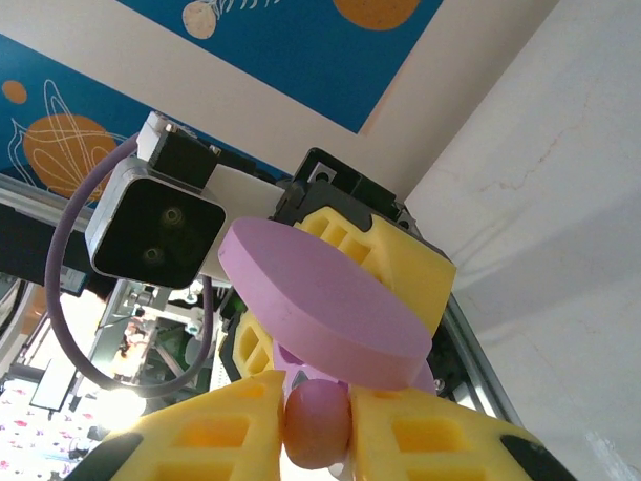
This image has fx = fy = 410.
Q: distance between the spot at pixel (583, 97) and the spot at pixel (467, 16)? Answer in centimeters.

The distance is about 25.0 centimeters.

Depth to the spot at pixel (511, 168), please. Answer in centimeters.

About 54.5 centimeters.

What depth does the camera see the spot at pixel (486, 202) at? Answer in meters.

The spot at pixel (486, 202) sits about 0.562 meters away.

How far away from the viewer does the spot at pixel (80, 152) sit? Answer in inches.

It's roughly 27.2 inches from the lens.

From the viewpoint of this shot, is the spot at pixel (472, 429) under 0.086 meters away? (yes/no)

yes

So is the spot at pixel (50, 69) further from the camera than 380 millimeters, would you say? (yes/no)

yes

